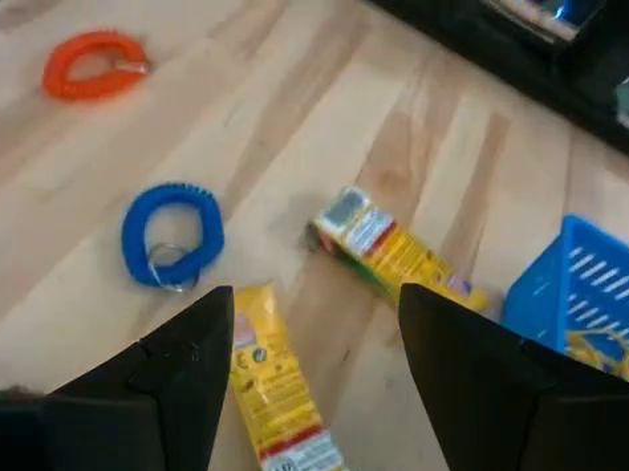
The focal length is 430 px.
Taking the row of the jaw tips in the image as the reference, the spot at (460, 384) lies below it.
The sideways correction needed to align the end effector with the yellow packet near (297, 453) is 0.006 metres to the left.
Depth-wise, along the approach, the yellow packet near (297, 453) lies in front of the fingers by 0.018 metres.
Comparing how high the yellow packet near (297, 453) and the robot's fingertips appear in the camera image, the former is lower.
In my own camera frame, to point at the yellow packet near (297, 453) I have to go down.
